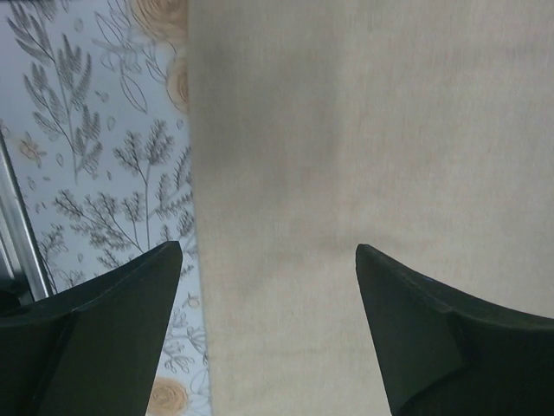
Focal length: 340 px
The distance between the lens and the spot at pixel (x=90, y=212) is 8 inches.
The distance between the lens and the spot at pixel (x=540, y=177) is 8 inches.
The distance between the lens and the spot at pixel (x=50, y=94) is 7 inches.
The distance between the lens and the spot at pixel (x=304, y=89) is 7 inches.
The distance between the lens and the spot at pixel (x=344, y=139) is 7 inches.
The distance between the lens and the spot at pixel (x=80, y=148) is 7 inches.
